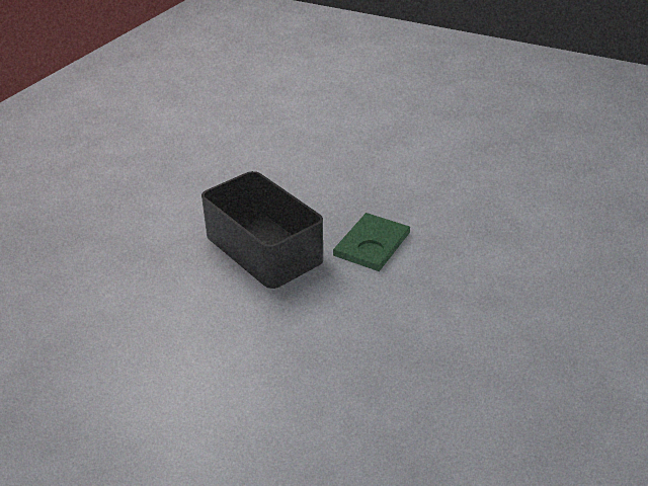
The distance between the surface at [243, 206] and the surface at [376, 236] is 14.2 centimeters.
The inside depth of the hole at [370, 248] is 0.4 centimeters.
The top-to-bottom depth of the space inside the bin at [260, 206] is 4.7 centimeters.
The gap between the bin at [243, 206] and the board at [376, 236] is 1.0 centimeters.
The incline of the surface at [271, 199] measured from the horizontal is 90°.
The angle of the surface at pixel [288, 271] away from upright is 0°.
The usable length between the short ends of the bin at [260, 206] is 11.0 centimeters.
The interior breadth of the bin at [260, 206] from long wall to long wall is 6.3 centimeters.
